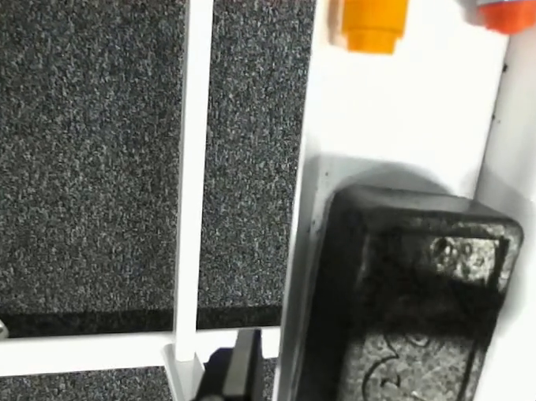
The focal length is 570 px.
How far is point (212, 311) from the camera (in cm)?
94.1
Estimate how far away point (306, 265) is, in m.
0.17
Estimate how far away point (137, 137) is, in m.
0.81
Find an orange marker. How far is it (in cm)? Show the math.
Location: (380, 29)
Endpoints: (341, 26), (404, 26)
Size in the image = 404 - 341 = 63 px
True size: about 1.7 cm
Depth = focal length * true size / size in the image = 570 * 1.7 / 63 = 15.4 cm
